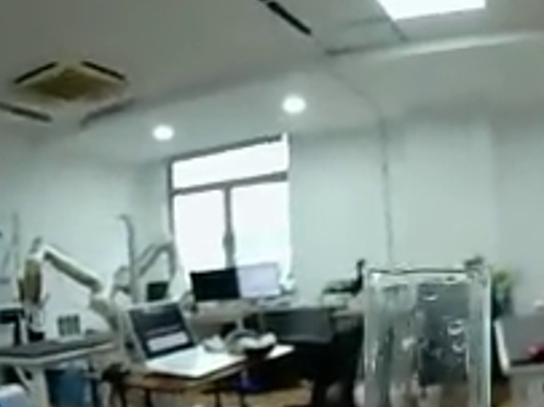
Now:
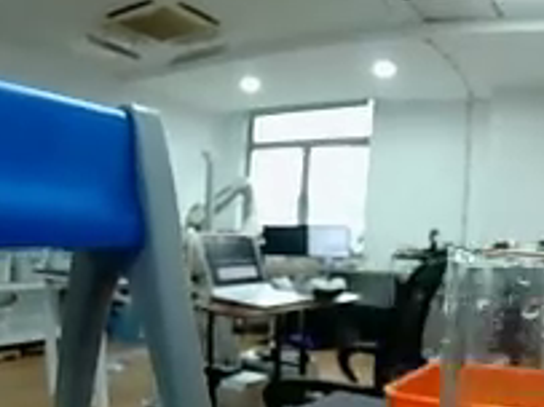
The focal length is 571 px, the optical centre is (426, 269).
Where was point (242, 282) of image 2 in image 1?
[174, 350]
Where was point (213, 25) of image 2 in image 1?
[120, 80]
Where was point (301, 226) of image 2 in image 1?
[230, 268]
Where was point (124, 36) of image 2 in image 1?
[33, 99]
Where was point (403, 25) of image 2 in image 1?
[307, 60]
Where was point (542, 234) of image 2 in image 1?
[468, 252]
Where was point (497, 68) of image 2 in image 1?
[405, 91]
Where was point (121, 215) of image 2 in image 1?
out of view
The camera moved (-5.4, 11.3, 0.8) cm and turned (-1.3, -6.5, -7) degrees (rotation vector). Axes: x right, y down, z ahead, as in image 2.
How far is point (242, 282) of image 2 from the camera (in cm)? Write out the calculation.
Match in image 1: (174, 350)
Lens distortion: too large to triangulate
Estimated depth ≈ 220.8 cm
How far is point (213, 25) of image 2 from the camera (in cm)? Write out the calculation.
Match in image 1: (120, 80)
Lens distortion: too large to triangulate
Estimated depth ≈ 386.1 cm
